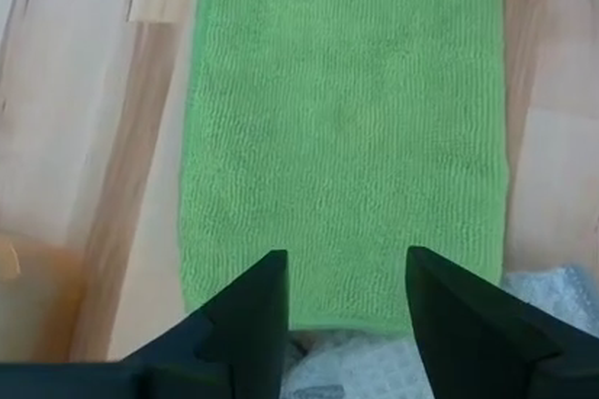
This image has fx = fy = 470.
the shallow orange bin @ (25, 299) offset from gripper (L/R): 5.3 in left
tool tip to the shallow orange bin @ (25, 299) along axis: 3.3 in
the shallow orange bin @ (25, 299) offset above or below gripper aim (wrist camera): 2.5 in down
